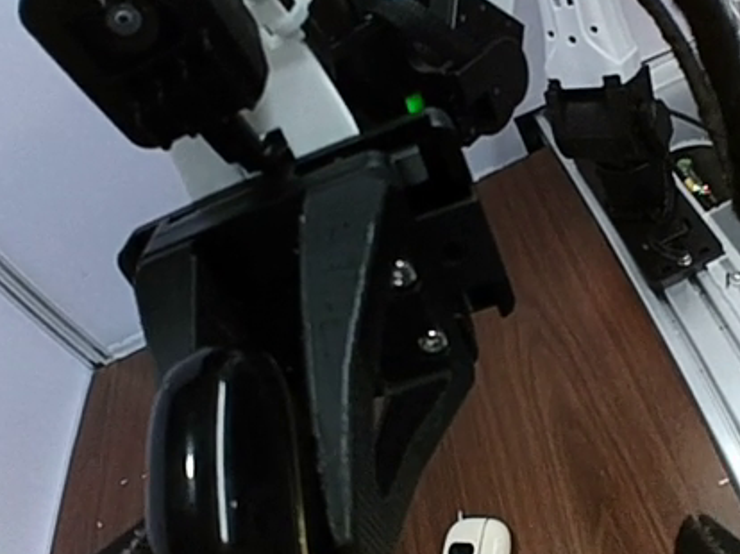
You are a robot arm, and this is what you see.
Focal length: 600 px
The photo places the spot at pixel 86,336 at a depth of 0.858 m.
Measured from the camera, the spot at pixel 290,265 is 0.139 m away.
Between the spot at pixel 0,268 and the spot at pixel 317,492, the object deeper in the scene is the spot at pixel 0,268.
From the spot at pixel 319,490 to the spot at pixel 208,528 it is 0.022 m.
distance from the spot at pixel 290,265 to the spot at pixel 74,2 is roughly 0.074 m
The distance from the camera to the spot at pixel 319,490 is 0.094 m.
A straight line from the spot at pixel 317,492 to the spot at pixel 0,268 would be 0.840 m long.
